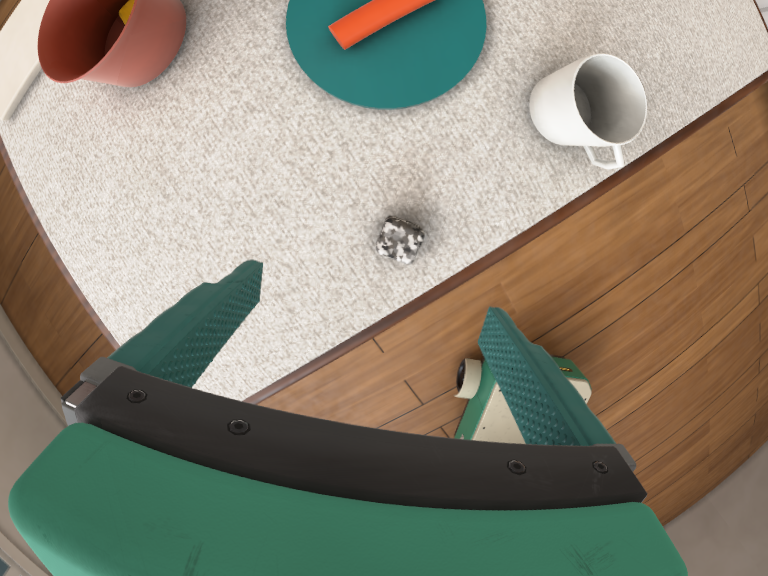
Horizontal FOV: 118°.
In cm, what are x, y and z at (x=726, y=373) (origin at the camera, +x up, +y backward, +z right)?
(-43.9, -131.5, 175.8)

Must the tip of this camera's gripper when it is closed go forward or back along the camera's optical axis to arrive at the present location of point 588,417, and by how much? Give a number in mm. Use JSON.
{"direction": "back", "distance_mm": 96}

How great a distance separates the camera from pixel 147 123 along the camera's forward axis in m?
0.301

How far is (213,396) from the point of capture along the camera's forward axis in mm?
73

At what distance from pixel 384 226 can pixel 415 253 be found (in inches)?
1.39

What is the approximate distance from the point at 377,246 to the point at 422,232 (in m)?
0.040

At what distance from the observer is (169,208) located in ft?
1.086

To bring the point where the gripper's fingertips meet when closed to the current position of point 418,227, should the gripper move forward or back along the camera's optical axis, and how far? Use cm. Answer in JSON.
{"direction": "forward", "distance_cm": 11.0}

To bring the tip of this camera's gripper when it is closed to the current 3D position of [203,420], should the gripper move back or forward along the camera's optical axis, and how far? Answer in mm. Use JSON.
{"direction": "back", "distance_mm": 143}

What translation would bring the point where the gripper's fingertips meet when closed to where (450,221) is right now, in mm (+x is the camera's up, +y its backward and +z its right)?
(71, -132, 67)

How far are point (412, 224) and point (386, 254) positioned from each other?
1.37 inches

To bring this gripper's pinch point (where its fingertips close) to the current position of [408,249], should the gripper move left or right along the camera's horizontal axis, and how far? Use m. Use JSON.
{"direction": "right", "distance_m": 0.026}

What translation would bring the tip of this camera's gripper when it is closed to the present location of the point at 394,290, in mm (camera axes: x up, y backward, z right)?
(7, -153, 16)

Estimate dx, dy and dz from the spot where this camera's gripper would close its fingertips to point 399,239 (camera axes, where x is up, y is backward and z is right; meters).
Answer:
(0.050, -0.107, 0.019)

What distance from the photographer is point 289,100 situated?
30.2cm

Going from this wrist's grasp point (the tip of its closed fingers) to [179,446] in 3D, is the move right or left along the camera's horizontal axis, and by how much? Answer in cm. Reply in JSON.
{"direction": "left", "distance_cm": 3.2}

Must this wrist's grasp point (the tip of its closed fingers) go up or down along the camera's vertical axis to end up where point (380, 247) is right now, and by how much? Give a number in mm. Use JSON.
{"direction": "up", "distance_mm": 43}

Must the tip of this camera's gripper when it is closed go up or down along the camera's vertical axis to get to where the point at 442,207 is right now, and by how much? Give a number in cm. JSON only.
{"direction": "up", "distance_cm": 8.3}

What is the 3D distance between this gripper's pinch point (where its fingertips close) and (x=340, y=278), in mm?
154

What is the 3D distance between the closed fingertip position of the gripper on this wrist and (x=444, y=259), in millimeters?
161
